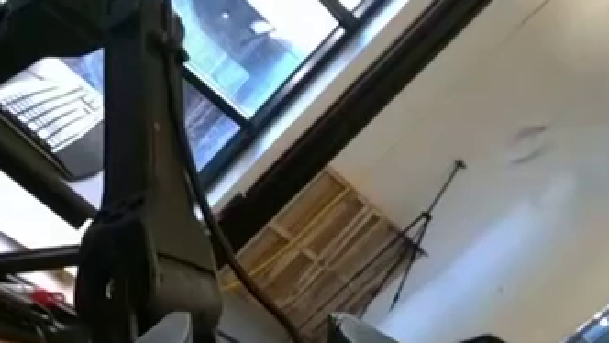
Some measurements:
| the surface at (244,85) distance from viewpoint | 3750 mm |
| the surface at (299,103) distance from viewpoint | 3663 mm |
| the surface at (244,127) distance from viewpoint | 3797 mm |
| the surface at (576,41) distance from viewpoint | 3528 mm |
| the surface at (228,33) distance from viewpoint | 3611 mm |
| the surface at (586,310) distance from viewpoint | 3297 mm |
